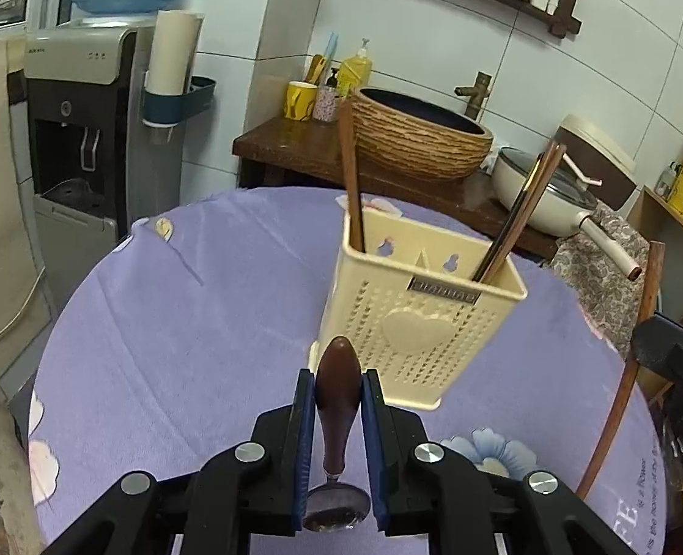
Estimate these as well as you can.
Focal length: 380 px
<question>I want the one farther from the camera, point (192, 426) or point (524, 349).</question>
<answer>Point (524, 349), I'd say.</answer>
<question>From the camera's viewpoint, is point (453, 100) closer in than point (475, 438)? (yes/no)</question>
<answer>No.</answer>
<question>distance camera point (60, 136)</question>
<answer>Close to 62.7 centimetres.</answer>
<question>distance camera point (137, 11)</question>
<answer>Roughly 54.8 centimetres from the viewpoint.</answer>
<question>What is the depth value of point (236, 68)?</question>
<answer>75.4 centimetres from the camera.</answer>
